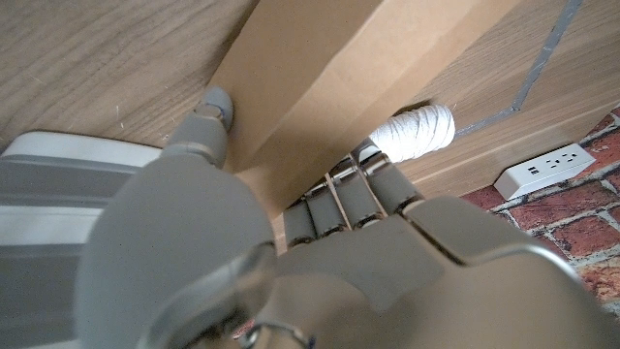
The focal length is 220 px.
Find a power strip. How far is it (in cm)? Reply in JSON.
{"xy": [542, 170], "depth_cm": 44.6}
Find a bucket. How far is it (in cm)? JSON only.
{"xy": [58, 194], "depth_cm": 15.4}
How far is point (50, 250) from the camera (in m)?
0.132
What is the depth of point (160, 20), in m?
0.150
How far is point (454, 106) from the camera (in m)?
0.286
